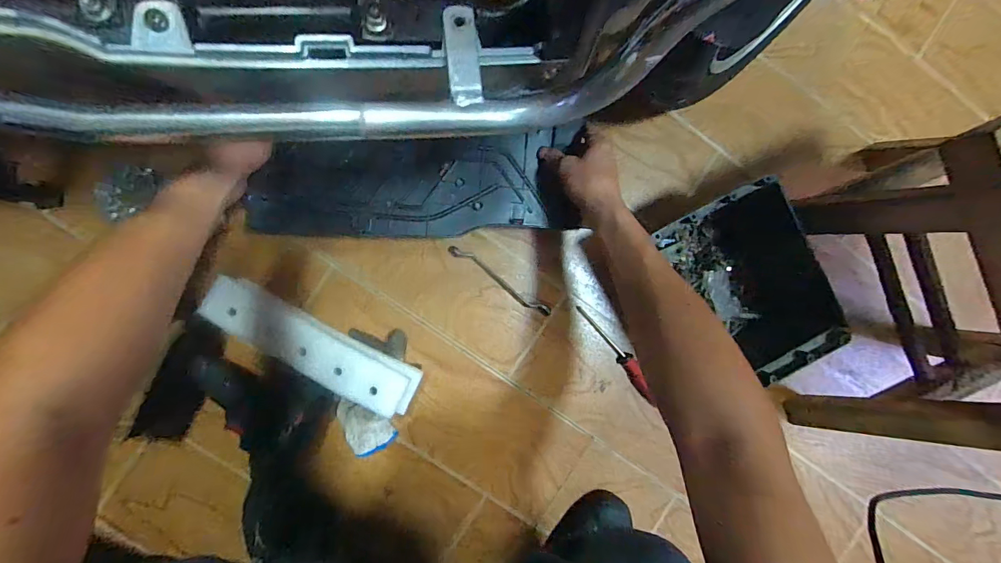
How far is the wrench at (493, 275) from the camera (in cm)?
59.9
